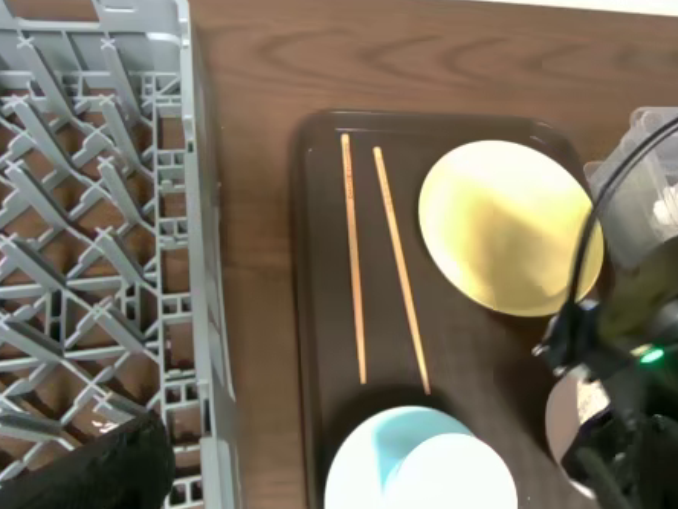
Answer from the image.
If an object sitting exactly at the photo's centre swapped places with the black tray at (492, 382), which way would that object move, right or left?

right

If you read the photo like a line of English text, does the yellow plate at (506, 205) come before or after the middle?

after

When the yellow plate at (506, 205) is dragged toward the photo's centre, which side of it leads, left or right?

left

